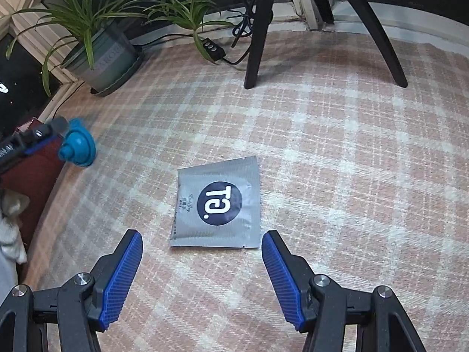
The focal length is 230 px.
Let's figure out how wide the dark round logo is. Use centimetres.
Close to 3.8 centimetres.
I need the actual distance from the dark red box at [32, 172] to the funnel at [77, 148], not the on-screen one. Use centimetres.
~13.2 centimetres
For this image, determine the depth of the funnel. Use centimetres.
29.4 centimetres, roughly.
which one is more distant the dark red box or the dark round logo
I'd go with the dark red box.
